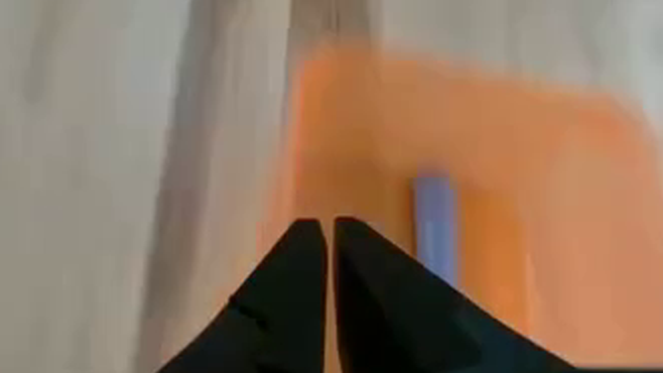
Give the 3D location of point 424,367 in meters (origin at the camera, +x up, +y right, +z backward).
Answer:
(-0.017, 0.008, -0.063)

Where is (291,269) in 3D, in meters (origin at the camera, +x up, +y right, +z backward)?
(-0.010, -0.005, -0.084)

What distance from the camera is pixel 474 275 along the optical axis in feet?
0.879

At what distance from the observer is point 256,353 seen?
2.49 inches

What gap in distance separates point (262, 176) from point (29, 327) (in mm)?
100

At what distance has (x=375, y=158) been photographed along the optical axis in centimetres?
26.3

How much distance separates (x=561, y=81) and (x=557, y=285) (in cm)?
10.2

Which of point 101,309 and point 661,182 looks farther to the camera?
point 661,182

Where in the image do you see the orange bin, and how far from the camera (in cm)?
(559, 154), 25.4 cm

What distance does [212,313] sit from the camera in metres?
0.231

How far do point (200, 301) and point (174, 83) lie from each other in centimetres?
8.8

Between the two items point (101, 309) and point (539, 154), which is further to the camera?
point (539, 154)

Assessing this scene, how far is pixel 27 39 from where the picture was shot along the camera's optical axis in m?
0.246

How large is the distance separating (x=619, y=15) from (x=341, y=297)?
0.318 m

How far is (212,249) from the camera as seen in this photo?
240mm

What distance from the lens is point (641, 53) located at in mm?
345

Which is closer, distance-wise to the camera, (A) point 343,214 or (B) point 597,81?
(A) point 343,214

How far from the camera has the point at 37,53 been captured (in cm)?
24.5
